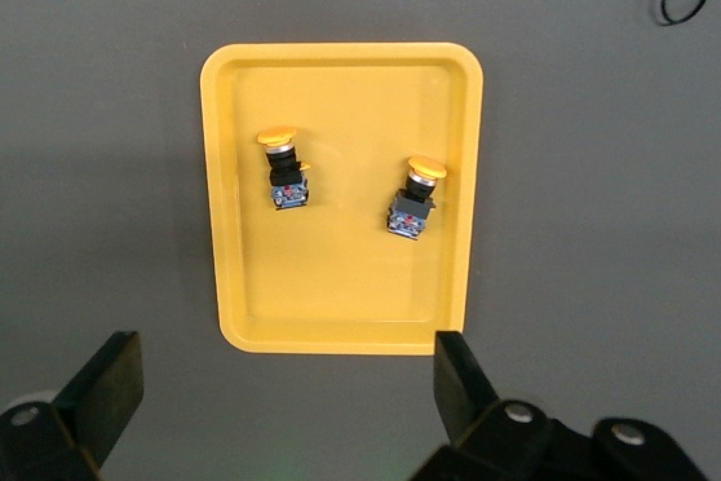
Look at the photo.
direction to move the yellow button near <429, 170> to reach the yellow tray near <314, 279>, left or right: left
In image terms, the vertical direction the yellow tray near <314, 279> must move to reach the yellow button is up.
